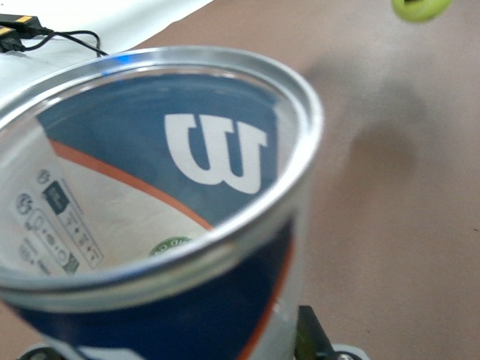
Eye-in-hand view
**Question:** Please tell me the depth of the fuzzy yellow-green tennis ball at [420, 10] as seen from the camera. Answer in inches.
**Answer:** 14.9

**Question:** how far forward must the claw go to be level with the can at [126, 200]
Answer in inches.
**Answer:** 0.3

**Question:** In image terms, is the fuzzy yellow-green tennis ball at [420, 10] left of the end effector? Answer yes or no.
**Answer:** no

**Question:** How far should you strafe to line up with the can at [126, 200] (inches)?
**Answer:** left by 1.5

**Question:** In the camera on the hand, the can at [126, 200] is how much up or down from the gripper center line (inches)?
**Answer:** up by 2.4

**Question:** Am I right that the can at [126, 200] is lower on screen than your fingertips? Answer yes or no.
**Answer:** no

